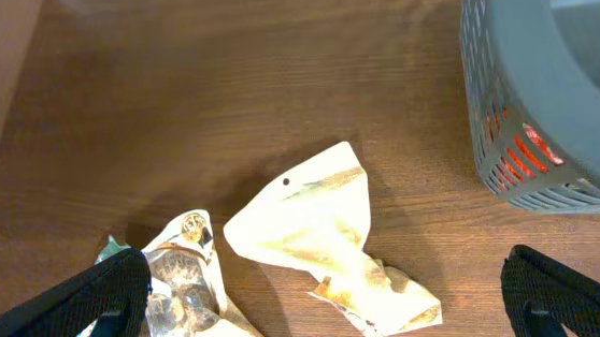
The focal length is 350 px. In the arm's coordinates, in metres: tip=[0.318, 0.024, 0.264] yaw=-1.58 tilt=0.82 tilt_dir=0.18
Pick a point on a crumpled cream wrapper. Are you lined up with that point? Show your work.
Crumpled cream wrapper: pixel (312, 231)
Going straight down, the gripper lands at: (386, 269)
Offset right in the image ≈ -0.068 m
Offset up in the image ≈ 0.033 m
Image right, in the arm's axes = (cos(yaw), sin(yaw)) = (cos(-1.58), sin(-1.58)) = (-0.009, -1.000)
Image up, in the arm's axes = (-sin(yaw), cos(yaw)) = (1.000, -0.009)
Move = offset right × image right + offset up × image up = -0.068 × (-0.009, -1.000) + 0.033 × (1.000, -0.009) = (0.034, 0.068) m
New position = tip + move = (0.318, 0.024) + (0.034, 0.068) = (0.352, 0.092) m
Length of the move = √(0.034² + 0.068²) = 0.076 m
Lined up (within 0.02 m)? 0.076 ≥ 0.02, so no
